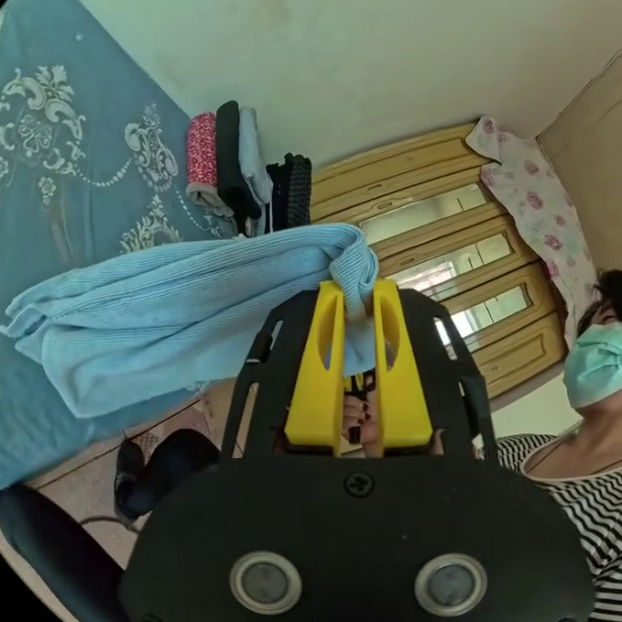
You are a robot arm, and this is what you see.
Estimate, in the real 3D scene, the distance from the surface at <439, 279> to the surface at <540, 325>. Give it in metres. No need to be exact. Number only. 1.0
Compute the depth of the surface at <439, 279> in camera coordinates. Give it in metres. No need to be exact. Number only. 1.7
From where this photo was taken, how far away is the surface at <470, 294>, in metres? No need to be exact. Number only. 1.7
Measure the surface at <539, 277> to the surface at <403, 166>, straight line. Give it in metres. No need to be exact. Number only. 1.5
What's the distance to the surface at <539, 277> from the camera position, in metres? No need to be exact. Number only. 1.5
How much more distant from the viewpoint is the surface at <540, 325> than the surface at <395, 100>, in metres? No need to be exact. Number only. 0.3
